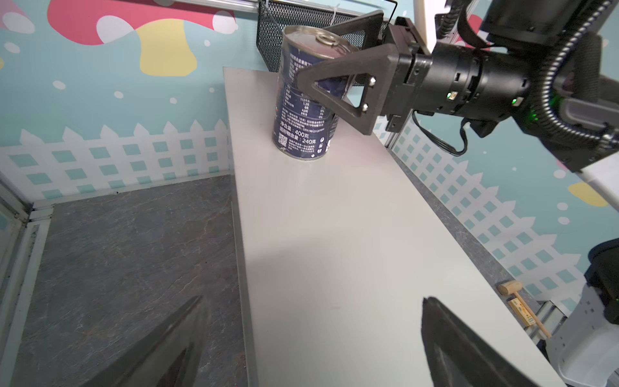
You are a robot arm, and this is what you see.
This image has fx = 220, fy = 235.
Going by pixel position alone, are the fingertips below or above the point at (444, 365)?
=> above
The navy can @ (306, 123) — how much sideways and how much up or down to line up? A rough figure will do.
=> 0 cm left and 4 cm up
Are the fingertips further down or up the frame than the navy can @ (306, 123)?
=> down
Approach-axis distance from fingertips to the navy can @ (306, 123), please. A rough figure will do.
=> 16 cm
